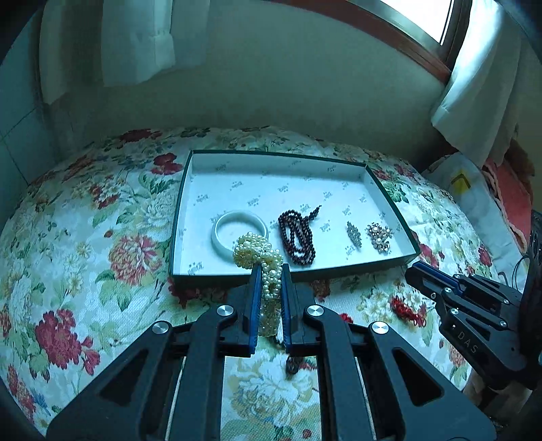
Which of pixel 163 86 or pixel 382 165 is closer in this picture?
pixel 163 86

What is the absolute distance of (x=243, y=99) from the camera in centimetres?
47.4

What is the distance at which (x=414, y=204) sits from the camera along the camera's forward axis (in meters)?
0.40

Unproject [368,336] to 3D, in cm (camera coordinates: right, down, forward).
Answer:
(3.6, 4.3, 6.2)

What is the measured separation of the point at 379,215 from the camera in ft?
1.10

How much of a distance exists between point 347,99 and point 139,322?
676 mm

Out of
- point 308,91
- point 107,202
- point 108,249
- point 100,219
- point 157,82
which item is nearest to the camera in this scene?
point 108,249

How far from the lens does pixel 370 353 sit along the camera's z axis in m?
0.06

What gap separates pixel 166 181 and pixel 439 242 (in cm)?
52.8

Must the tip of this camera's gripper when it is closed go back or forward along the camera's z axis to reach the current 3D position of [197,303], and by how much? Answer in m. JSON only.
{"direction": "forward", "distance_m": 0.062}

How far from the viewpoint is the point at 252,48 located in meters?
0.38

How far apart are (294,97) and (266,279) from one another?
1.731 feet

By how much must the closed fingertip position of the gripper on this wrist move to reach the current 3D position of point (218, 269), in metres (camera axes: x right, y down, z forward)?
(-0.057, 0.020, 0.090)

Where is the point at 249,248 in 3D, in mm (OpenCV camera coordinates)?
(-13, 18, 128)

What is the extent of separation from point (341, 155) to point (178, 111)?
439mm

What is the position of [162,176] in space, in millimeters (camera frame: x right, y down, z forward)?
(-174, -69, 301)

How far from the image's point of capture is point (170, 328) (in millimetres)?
63

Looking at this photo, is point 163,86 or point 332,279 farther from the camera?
point 163,86

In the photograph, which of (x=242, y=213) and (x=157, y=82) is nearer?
(x=242, y=213)

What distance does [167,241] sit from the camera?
23.0 centimetres

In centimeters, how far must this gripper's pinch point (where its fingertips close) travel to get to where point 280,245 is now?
12.7

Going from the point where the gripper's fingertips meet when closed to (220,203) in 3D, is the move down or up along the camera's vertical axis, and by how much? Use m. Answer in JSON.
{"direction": "up", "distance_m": 0.057}

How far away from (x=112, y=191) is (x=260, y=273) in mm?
297

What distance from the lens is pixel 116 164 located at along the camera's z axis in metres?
0.32

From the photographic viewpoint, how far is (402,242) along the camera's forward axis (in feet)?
0.95

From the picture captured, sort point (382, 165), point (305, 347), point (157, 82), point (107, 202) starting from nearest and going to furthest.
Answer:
point (305, 347)
point (107, 202)
point (157, 82)
point (382, 165)

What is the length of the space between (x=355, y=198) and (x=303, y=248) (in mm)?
169
